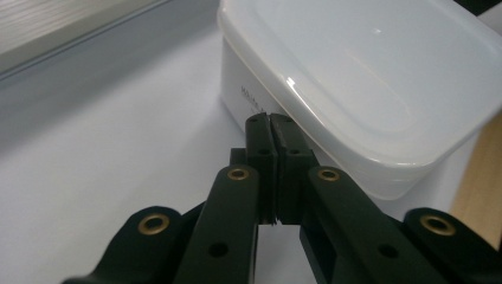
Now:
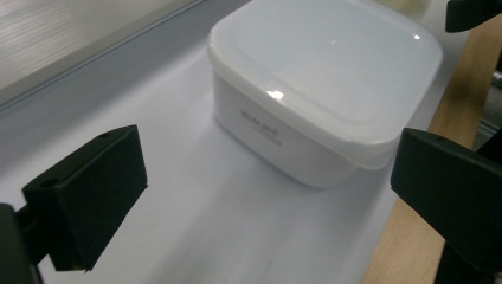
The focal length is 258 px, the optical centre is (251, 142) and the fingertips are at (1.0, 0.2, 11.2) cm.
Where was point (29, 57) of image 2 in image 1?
[34, 19]
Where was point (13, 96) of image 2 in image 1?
[15, 64]
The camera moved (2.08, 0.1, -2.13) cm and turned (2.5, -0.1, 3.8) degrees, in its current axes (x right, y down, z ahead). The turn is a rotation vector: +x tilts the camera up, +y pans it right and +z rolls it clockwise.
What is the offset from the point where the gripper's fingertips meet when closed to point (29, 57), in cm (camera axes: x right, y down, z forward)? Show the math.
In image 1: (34, 19)
Lens distortion: small
With the camera's turn undone = (34, 19) rotated by (-2.5, 0.1, -3.8) degrees = (32, 47)
Shift in y = 47 − 57 = -10 px
Pixels from centre = 47 − 142 = -95 px
Depth = (focal length × move down − pixels from centre × move ahead) / shift = (258 × 0.1 − (-95) × (-2.13)) / (-10) = (25.8 − 202.35) / (-10) = -176.55 / (-10) = 17.7 cm
Right of the camera ≈ -15.4 cm
Down from the camera ≈ -5.9 cm
From the fingertips = (right, down, depth) − fingertips = (-15.4, -5.9, 17.7) − (1.0, 0.2, 11.2) = (-16.4, -6.1, 6.5) cm
Between the fingers? no
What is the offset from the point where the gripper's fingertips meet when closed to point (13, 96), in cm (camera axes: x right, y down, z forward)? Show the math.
In image 1: (15, 64)
Lens distortion: small
With the camera's turn undone = (15, 64) rotated by (-2.5, 0.1, -3.8) degrees = (14, 92)
Shift in y = 92 − 96 = -4 px, too small to triangulate
Depth ≈ 16.6 cm
Right of the camera = (x − centre x) × depth / focal length = (13 − 251) × 16.6 / 258 = -15.3 cm
Down from the camera = (y − centre y) × depth / focal length = (96 − 142) × 16.6 / 258 = -3.0 cm
From the fingertips = (right, down, depth) − fingertips = (-15.3, -3.0, 16.6) − (1.0, 0.2, 11.2) = (-16.3, -3.2, 5.4) cm
Between the fingers? no
